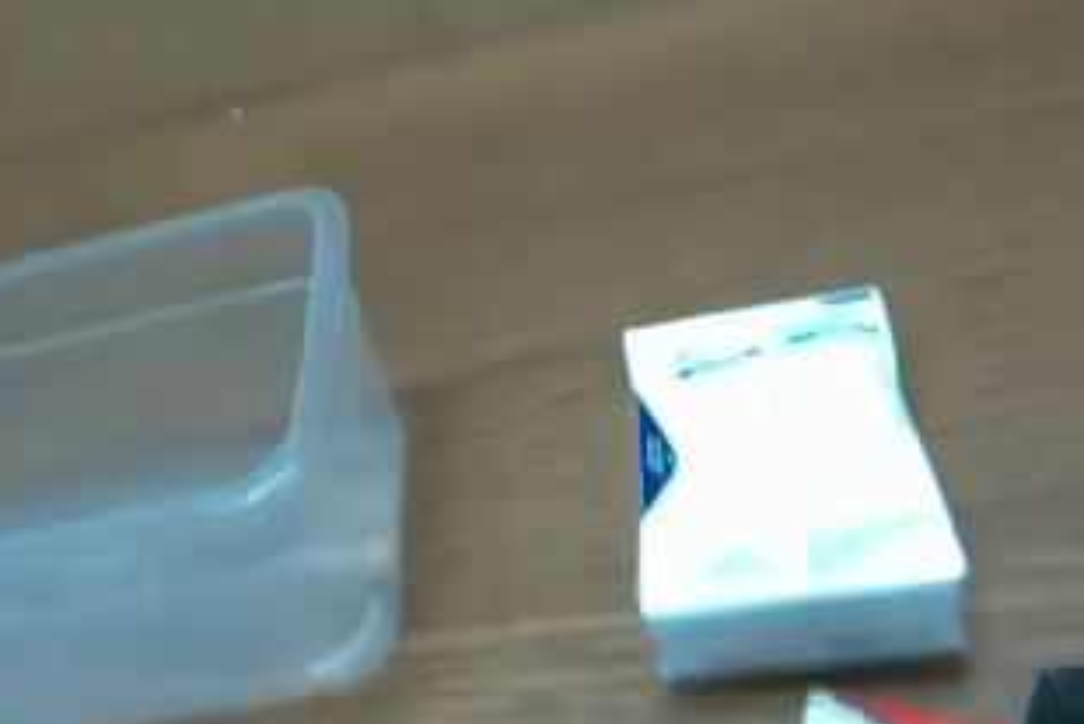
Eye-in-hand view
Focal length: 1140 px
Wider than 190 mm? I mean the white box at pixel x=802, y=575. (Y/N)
N
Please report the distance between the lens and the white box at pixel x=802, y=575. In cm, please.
The white box at pixel x=802, y=575 sits about 28.1 cm away.
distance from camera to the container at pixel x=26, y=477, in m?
Depth: 0.453 m.
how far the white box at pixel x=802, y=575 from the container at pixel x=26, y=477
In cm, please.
Best guess: 31.1 cm.
